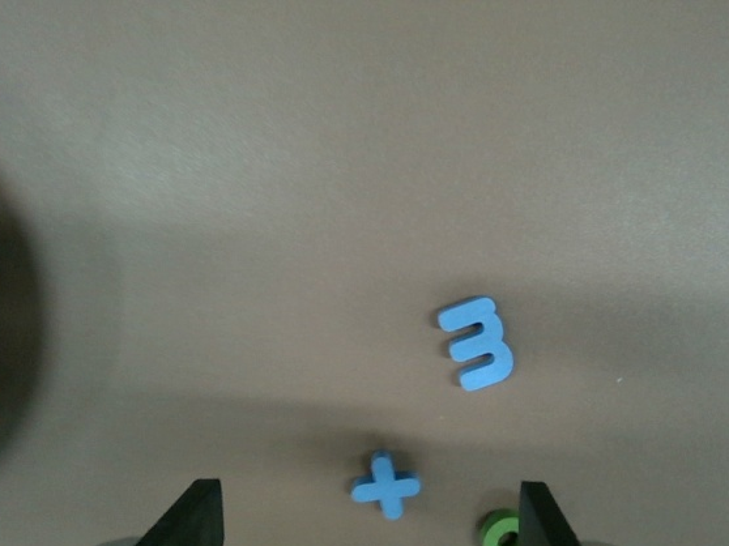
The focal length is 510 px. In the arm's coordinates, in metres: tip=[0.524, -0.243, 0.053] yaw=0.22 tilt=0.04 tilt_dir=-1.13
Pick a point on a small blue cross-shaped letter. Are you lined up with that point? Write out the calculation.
Small blue cross-shaped letter: at (388, 486)
Spot straight below the gripper: (378, 442)
Gap right in the picture ≈ 0.004 m
Gap up in the picture ≈ -0.017 m
Picture right, in the arm's axes = (cos(yaw), sin(yaw)) = (cos(0.22), sin(0.22)) = (0.976, 0.218)
Picture up, in the arm's axes = (-sin(yaw), cos(yaw)) = (-0.218, 0.976)
Move = gap right * picture right + gap up * picture up = 0.004 * (0.976, 0.218) + (-0.017) * (-0.218, 0.976) = (0.008, -0.016) m
Target = tip + move = (0.524, -0.243) + (0.008, -0.016) = (0.532, -0.259) m
Length of the move = sqrt(0.008^2 + (-0.016)^2) = 0.018 m
Lined up (within 0.02 m)? 0.018 < 0.02, so yes
